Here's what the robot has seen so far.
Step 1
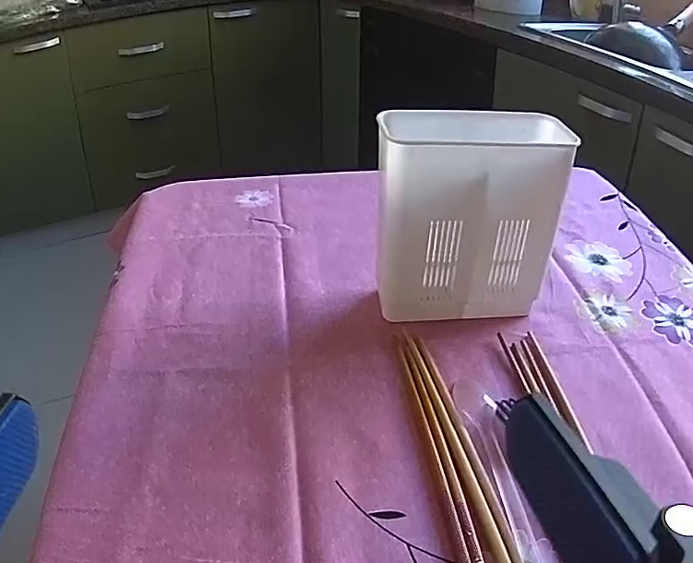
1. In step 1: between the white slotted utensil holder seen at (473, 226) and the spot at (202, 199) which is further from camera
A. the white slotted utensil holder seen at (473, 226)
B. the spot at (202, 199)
B. the spot at (202, 199)
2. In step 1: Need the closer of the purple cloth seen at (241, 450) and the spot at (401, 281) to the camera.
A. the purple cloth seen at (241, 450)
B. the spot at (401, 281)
A. the purple cloth seen at (241, 450)
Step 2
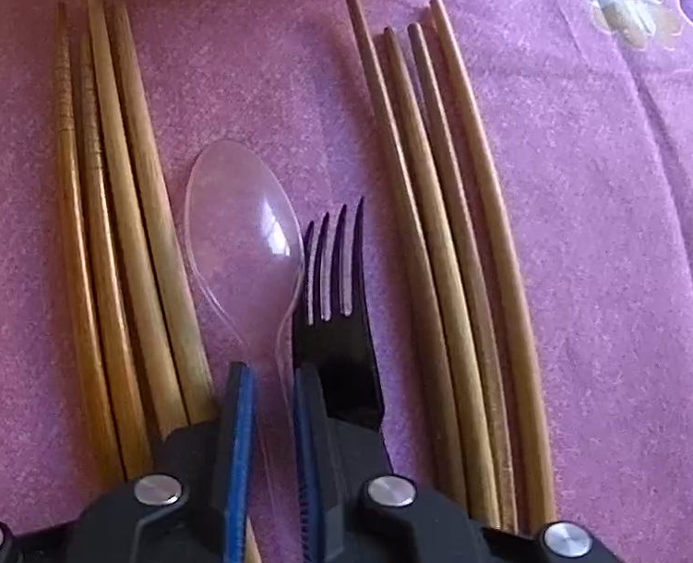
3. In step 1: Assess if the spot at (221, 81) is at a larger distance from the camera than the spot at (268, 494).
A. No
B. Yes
B. Yes
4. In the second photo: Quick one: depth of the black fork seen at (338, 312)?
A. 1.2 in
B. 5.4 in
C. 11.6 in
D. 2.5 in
B. 5.4 in
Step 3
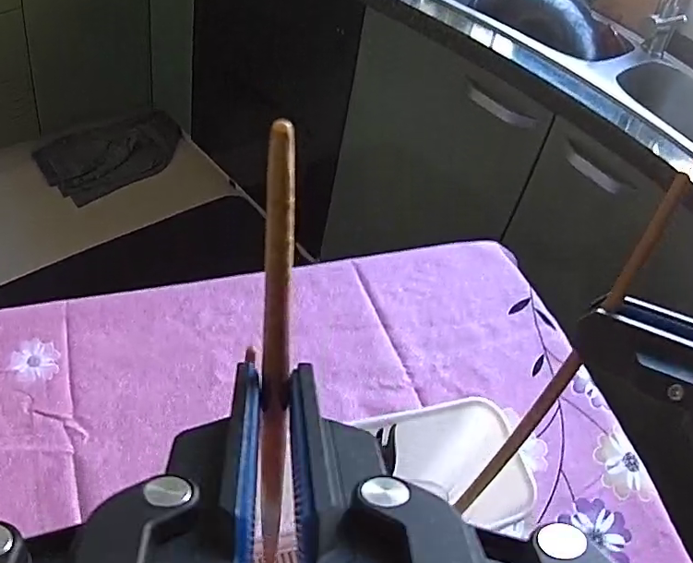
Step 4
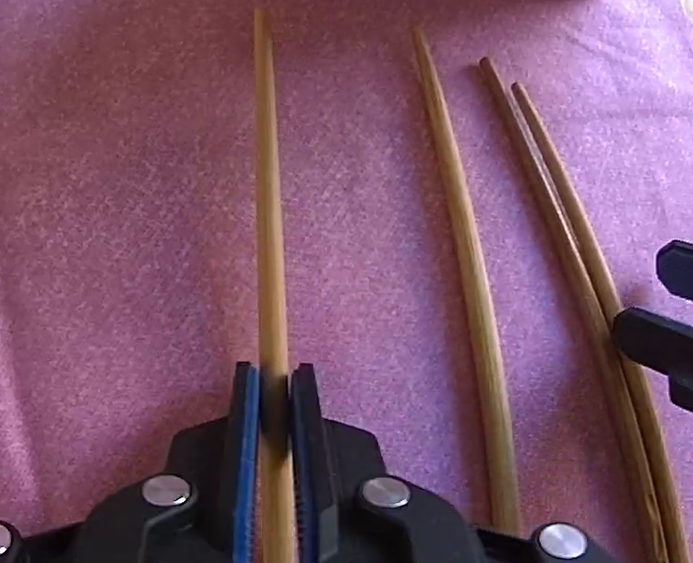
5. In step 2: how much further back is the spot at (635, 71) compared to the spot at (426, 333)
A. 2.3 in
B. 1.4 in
B. 1.4 in
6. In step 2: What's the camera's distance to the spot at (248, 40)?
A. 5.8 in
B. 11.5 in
A. 5.8 in
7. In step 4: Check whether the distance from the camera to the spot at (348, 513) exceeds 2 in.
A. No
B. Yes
B. Yes
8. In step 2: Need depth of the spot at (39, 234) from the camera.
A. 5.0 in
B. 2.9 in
A. 5.0 in
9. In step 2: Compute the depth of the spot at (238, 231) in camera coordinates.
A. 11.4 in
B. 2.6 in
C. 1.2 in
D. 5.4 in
D. 5.4 in
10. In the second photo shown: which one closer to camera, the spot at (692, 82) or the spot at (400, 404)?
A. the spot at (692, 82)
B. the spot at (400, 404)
B. the spot at (400, 404)
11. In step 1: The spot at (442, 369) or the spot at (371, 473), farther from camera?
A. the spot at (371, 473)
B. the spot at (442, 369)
B. the spot at (442, 369)
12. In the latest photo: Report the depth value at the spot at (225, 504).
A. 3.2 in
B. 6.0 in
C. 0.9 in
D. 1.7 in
A. 3.2 in
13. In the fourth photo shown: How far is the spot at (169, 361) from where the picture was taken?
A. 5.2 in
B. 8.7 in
A. 5.2 in
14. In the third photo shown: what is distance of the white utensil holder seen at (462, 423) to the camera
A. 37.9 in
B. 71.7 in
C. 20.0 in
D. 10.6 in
D. 10.6 in
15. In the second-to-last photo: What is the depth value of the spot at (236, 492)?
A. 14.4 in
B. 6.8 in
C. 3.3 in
C. 3.3 in
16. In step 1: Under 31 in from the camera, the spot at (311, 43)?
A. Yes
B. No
B. No
